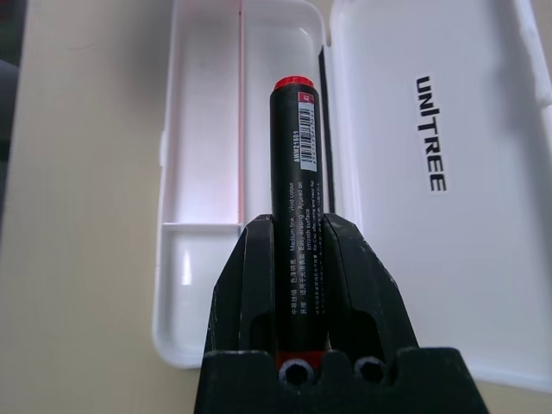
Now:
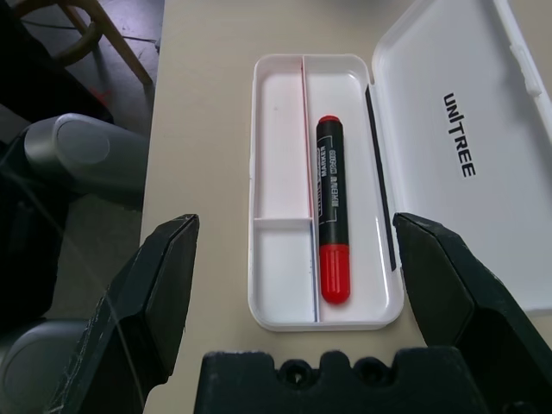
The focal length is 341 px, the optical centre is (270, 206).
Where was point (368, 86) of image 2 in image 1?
[323, 48]
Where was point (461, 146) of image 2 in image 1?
[431, 149]
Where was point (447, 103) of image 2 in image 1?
[419, 88]
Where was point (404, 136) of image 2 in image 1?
[362, 123]
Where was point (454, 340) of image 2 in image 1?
on the gripper
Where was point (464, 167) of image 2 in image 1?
[433, 178]
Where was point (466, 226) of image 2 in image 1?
[428, 254]
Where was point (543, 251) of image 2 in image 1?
[523, 310]
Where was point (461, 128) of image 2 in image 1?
[434, 126]
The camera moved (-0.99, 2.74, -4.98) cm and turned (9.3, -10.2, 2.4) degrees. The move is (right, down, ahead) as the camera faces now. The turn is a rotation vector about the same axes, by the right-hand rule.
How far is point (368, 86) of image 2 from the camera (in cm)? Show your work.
In image 1: (323, 48)
Lens distortion: small
With the camera's turn undone = (323, 48) rotated by (-9.3, 10.2, -2.4) degrees = (377, 103)
Disparity in y = 103 - 86 = 17 px
Pixels from centre = 103 - 206 = -103 px
Depth = (focal length * move down - pixels from centre * move ahead) / disparity = (341 * 2.74 - (-103) * (-4.98)) / 17 = (934.34 - 512.94) / 17 = 421.4 / 17 = 24.8 cm
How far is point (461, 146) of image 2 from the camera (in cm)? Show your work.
In image 1: (431, 149)
Lens distortion: small
With the camera's turn undone = (431, 149) rotated by (-9.3, 10.2, -2.4) degrees = (508, 193)
Disparity in x = 508 - 461 = 47 px
Pixels from centre = 508 - 270 = 238 px
Depth = (focal length * move right - pixels from centre * move ahead) / disparity = (341 * (-0.99) - 238 * (-4.98)) / 47 = (-337.59 - (-1185.24)) / 47 = 847.65 / 47 = 18.0 cm
